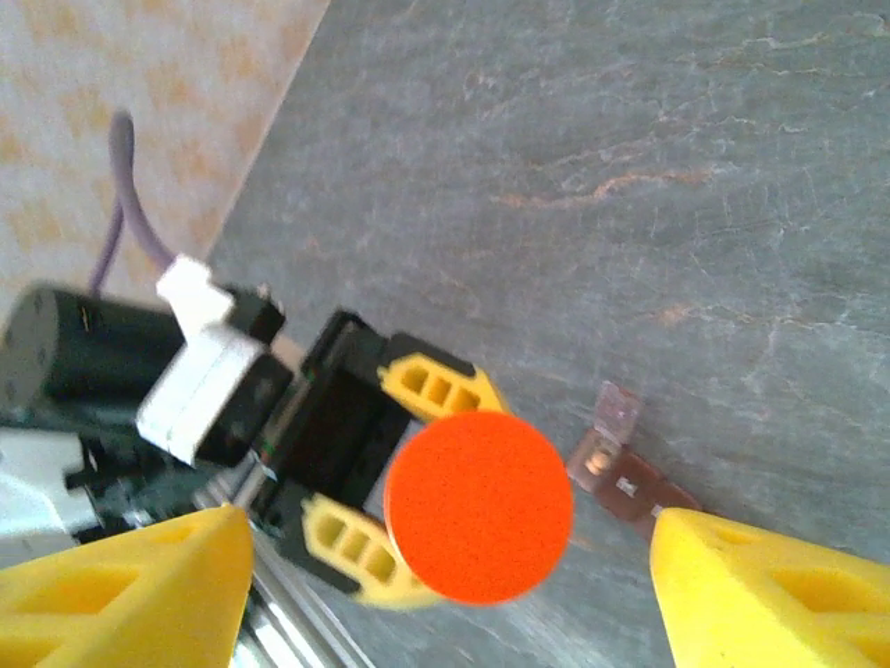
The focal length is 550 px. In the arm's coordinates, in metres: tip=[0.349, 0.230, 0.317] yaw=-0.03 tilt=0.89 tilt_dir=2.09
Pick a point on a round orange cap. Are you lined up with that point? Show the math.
Round orange cap: pixel (480, 505)
Where the gripper would land if lowered vertically: (578, 515)
Offset right in the picture ≈ -0.021 m
Offset up in the picture ≈ 0.002 m
Picture right, in the arm's axes = (cos(yaw), sin(yaw)) = (cos(-0.03), sin(-0.03)) = (1.000, -0.030)
Picture up, in the arm's axes = (-sin(yaw), cos(yaw)) = (0.030, 1.000)
Move = offset right * picture right + offset up * picture up = -0.021 * (1.000, -0.030) + 0.002 * (0.030, 1.000) = (-0.021, 0.003) m
Target = tip + move = (0.349, 0.230) + (-0.021, 0.003) = (0.328, 0.233) m
Distance to move = sqrt((-0.021)^2 + 0.003^2) = 0.021 m
Lined up (within 0.02 m)? 0.021 >= 0.02, so no
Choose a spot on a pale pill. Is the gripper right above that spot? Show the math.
Pale pill: pixel (600, 458)
Where the gripper would land if lowered vertically: (578, 515)
Offset right in the picture ≈ -0.066 m, after correcting for the viewing angle (in raw pixels, the point is right of the landing spot)
Offset up in the picture ≈ 0.023 m
Picture right, in the arm's axes = (cos(yaw), sin(yaw)) = (cos(-0.03), sin(-0.03)) = (1.000, -0.030)
Picture up, in the arm's axes = (-sin(yaw), cos(yaw)) = (0.030, 1.000)
Move = offset right * picture right + offset up * picture up = -0.066 * (1.000, -0.030) + 0.023 * (0.030, 1.000) = (-0.065, 0.025) m
Target = tip + move = (0.349, 0.230) + (-0.065, 0.025) = (0.284, 0.255) m
Distance to move = sqrt((-0.065)^2 + 0.025^2) = 0.070 m
Lined up (within 0.02 m)? 0.070 >= 0.02, so no
